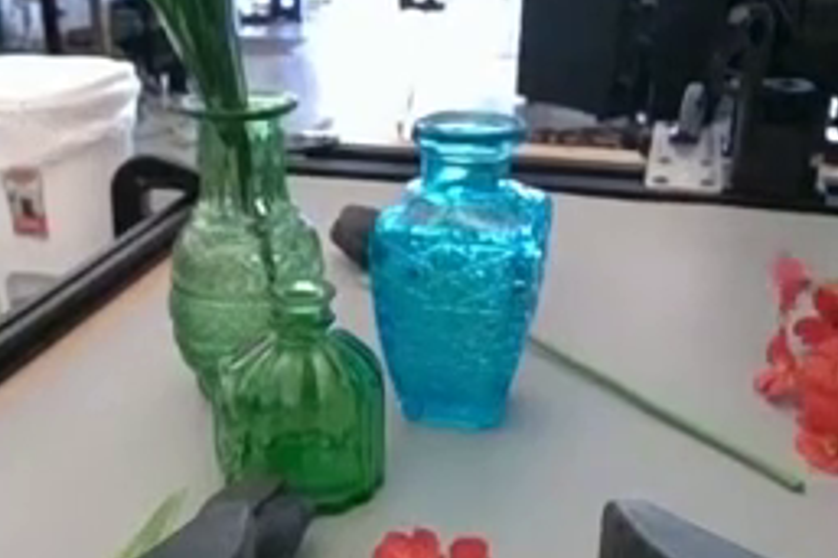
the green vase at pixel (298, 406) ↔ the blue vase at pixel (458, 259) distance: 89 millimeters.
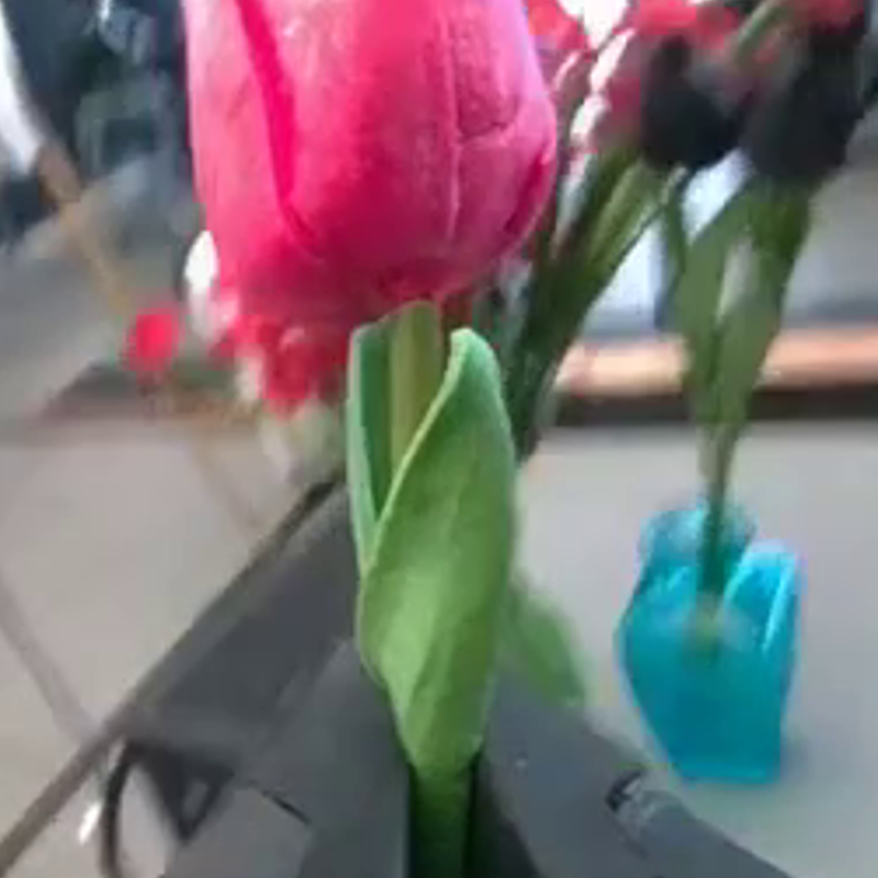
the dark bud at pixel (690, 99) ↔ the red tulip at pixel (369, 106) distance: 276 millimeters.
